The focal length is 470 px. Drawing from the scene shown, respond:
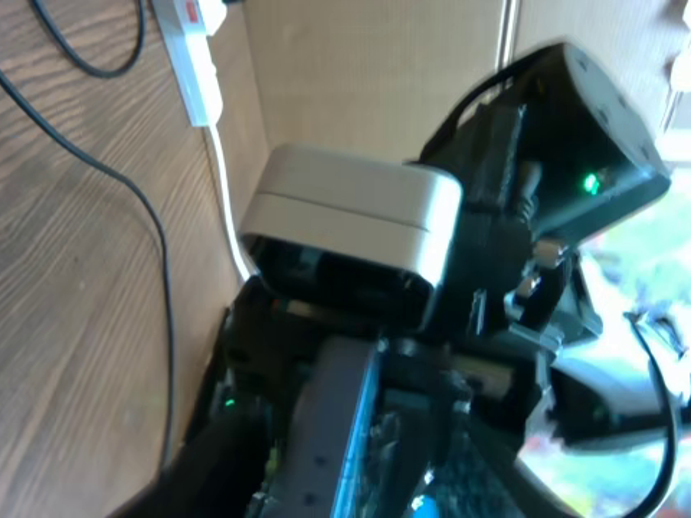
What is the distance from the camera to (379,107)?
33.37 inches

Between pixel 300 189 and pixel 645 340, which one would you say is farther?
pixel 645 340

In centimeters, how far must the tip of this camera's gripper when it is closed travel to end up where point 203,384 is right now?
46.4

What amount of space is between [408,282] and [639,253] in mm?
1150

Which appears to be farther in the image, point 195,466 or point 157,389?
point 157,389

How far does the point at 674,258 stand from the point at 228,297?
0.998 m

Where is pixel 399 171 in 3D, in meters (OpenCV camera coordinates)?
(0.011, -0.018, 0.098)

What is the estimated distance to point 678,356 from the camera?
14.13 inches

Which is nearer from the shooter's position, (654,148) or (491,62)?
(654,148)

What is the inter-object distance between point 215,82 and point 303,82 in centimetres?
32.6

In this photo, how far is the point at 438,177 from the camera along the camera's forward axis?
0.097 meters

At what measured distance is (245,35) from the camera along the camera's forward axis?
76.0 cm

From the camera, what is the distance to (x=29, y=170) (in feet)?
0.884

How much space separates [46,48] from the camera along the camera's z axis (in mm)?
288

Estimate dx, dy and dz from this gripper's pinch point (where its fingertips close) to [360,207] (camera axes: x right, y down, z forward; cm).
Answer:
(0.6, -4.4, 0.0)

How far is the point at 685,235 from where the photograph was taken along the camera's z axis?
1.022 meters

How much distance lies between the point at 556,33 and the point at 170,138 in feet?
2.164

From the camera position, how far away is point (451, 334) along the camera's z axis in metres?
0.139

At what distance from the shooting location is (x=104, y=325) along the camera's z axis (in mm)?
338

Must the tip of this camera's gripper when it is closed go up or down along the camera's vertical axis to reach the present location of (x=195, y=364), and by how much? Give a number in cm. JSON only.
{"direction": "down", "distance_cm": 8.1}

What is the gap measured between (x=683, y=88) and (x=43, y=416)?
1032 millimetres

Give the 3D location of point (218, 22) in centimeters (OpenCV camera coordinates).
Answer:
(-12.6, -23.3, 45.5)

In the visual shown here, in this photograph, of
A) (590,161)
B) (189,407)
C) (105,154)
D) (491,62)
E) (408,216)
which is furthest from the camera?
(491,62)

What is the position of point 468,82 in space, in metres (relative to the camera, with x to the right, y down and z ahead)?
(0.214, -0.308, 0.820)

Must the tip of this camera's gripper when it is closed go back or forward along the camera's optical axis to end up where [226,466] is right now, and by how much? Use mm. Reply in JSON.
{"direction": "back", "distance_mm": 25}

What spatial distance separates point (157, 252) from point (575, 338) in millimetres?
350

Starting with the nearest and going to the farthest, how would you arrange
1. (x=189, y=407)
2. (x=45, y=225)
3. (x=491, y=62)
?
(x=45, y=225)
(x=189, y=407)
(x=491, y=62)
